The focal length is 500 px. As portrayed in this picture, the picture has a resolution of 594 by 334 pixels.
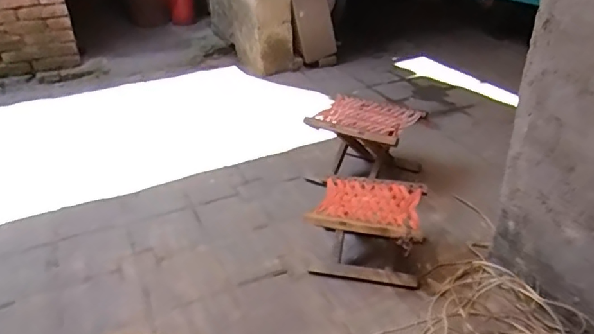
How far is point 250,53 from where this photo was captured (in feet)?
8.855

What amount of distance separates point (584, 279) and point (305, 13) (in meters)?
2.009

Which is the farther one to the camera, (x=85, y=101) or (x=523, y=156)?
(x=85, y=101)

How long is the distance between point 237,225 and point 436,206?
25.30 inches

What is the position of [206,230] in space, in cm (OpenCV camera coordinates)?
(-27.8, 19.5, 154.7)

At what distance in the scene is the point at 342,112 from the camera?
1686 millimetres

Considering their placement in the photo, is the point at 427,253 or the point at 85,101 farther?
the point at 85,101

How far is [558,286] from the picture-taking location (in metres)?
1.144

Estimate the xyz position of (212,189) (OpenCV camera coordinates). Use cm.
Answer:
(-29.2, 7.9, 173.6)

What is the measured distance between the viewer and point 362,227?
1.230 meters

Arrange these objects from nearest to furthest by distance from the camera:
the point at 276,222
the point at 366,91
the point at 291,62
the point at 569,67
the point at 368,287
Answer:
the point at 569,67
the point at 368,287
the point at 276,222
the point at 366,91
the point at 291,62

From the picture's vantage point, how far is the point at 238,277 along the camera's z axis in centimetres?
137.0

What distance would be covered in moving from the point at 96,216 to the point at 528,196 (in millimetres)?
1253

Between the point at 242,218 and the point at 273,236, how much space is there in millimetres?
135

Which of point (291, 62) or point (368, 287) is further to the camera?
point (291, 62)

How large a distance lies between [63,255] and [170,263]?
31.9cm

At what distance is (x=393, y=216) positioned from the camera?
1.254 metres

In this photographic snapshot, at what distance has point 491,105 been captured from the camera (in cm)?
229.8

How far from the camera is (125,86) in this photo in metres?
2.769

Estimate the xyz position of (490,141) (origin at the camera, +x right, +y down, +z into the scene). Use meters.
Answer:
(0.814, -0.107, 2.114)

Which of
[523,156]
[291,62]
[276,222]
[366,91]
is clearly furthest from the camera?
[291,62]

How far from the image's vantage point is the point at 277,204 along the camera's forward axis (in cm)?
163.1

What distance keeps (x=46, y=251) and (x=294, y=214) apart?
2.421ft
